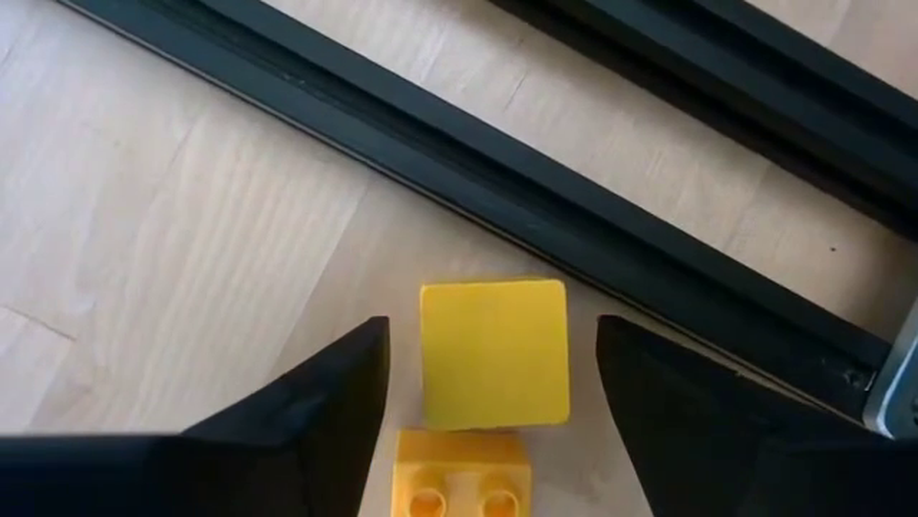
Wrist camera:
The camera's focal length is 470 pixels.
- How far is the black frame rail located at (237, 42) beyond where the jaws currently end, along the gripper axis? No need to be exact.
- Around 1 inch
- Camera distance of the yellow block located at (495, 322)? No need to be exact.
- Around 4 inches
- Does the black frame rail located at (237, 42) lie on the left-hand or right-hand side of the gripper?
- Left
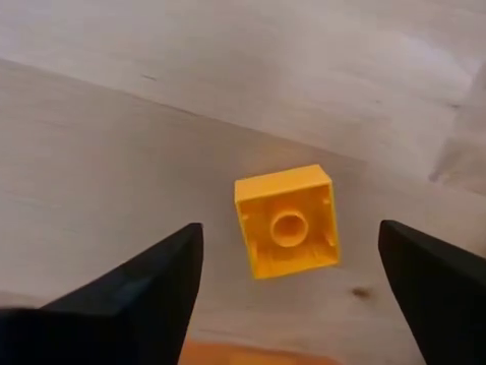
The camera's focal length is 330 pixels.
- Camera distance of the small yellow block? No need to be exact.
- Around 4 inches
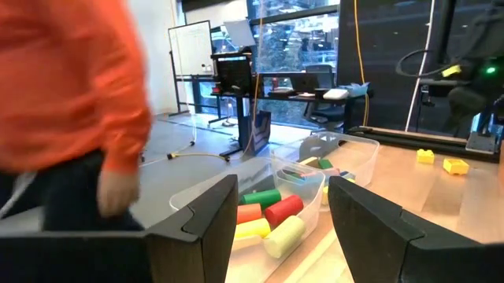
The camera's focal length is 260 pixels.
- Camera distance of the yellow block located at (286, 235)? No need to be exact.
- Around 13 inches
